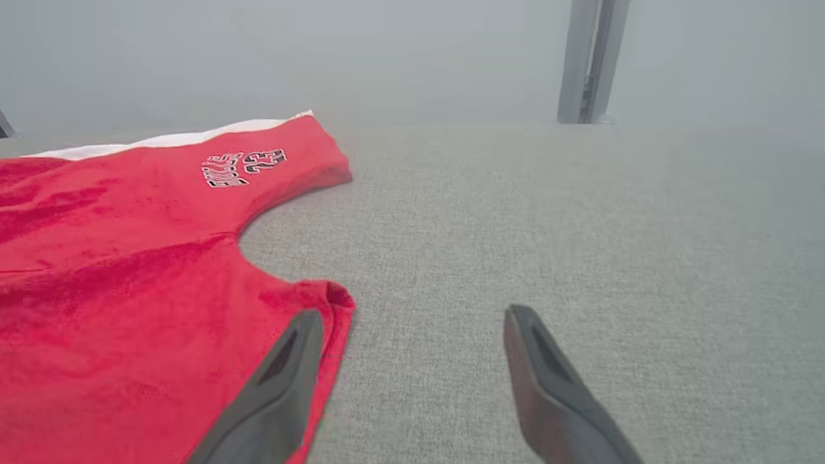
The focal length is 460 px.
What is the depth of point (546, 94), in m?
0.620
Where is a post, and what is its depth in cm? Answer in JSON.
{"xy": [592, 14], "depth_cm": 55.1}
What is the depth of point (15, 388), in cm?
19.7
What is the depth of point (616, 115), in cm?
62.8
